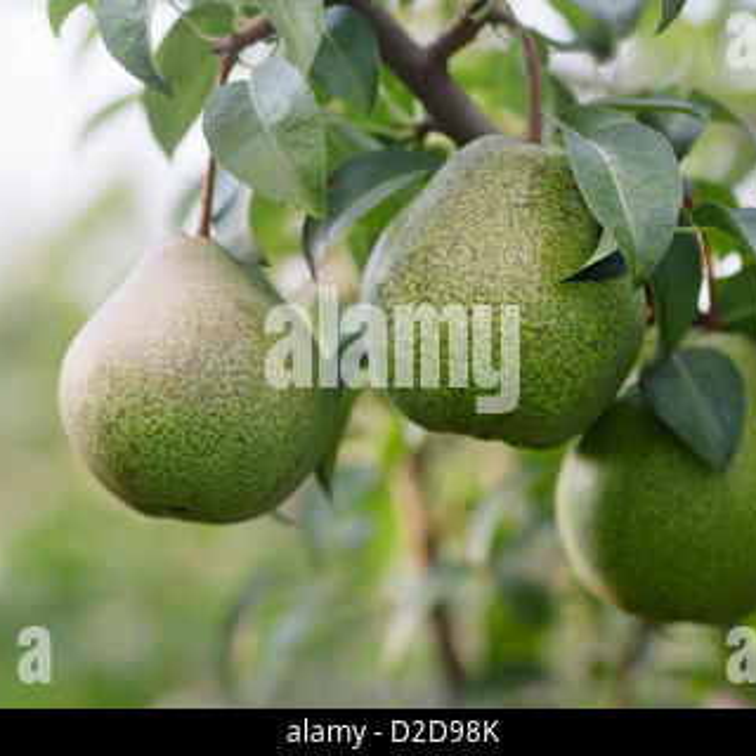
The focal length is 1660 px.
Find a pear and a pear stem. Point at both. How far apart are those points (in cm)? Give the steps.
Pear: pixel (499, 265), depth ≈ 47.1 cm
Pear stem: pixel (211, 159), depth ≈ 53.6 cm
Gap in the image plane ≈ 9.7 cm
Depth gap = 53.6 − 47.1 = 6.5 cm
Distance = √(gap in the image plane² + depth gap²) = √(9.7² + 6.5²) = 11.7 cm
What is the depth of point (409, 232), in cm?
49.1
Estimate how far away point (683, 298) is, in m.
0.52
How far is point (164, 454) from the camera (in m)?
0.49
